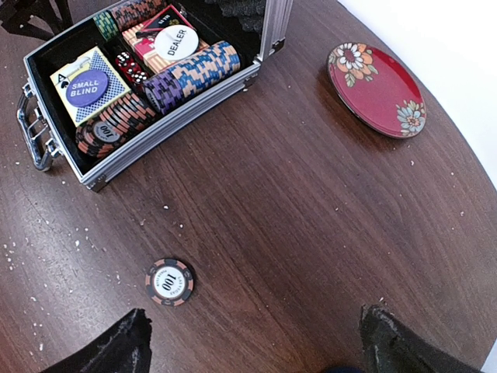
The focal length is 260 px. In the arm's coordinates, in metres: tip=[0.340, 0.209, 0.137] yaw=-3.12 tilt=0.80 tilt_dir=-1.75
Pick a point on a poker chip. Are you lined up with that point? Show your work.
Poker chip: pixel (168, 279)
Where the gripper would land if it went straight down: (227, 302)
Error right in the picture ≈ -0.050 m
Error up in the picture ≈ 0.018 m
Picture right, in the arm's axes = (cos(yaw), sin(yaw)) = (cos(-3.12), sin(-3.12)) = (-1.000, -0.022)
Picture up, in the arm's axes = (-sin(yaw), cos(yaw)) = (0.022, -1.000)
Move = error right × picture right + error up × picture up = -0.050 × (-1.000, -0.022) + 0.018 × (0.022, -1.000) = (0.050, -0.017) m
Target = tip + move = (0.340, 0.209) + (0.050, -0.017) = (0.390, 0.192) m
Length of the move = √(0.050² + (-0.017)²) = 0.053 m
Lined up (within 0.02 m)? 0.053 ≥ 0.02, so no
